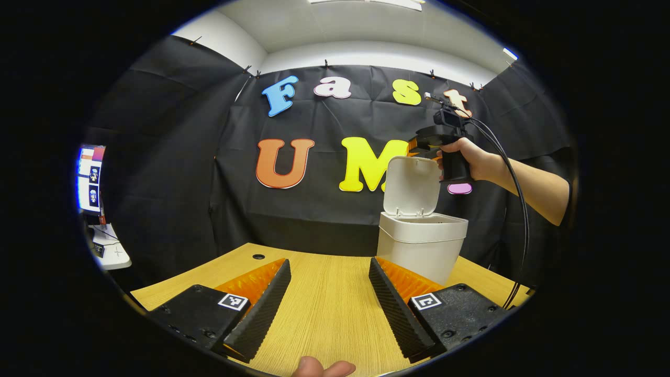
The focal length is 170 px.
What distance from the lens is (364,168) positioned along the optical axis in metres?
0.752

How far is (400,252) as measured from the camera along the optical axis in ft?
0.941

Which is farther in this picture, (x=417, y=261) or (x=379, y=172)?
(x=379, y=172)

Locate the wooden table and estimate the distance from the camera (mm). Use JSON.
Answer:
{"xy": [324, 309], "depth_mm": 313}

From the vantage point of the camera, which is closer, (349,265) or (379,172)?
(349,265)

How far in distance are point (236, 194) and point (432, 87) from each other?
1.349 metres

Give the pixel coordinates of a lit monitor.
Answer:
(90, 180)

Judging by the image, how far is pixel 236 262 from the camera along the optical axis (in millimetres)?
478

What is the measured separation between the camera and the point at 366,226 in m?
0.689

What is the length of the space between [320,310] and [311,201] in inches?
20.52

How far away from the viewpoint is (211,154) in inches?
26.97

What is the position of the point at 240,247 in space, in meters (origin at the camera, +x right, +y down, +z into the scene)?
(-0.396, 0.271, 0.606)

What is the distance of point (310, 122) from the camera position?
783mm

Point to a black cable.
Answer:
[524, 209]

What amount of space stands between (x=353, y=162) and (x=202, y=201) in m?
0.783

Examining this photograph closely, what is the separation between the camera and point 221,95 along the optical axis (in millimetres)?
638

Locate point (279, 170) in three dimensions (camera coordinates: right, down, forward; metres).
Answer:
(-0.252, -0.120, 0.766)

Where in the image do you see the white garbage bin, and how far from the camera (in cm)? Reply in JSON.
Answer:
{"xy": [420, 250], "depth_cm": 27.3}

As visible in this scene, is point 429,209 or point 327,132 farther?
point 327,132

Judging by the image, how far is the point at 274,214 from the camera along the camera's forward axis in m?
0.741

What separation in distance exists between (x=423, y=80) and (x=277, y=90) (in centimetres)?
91.8
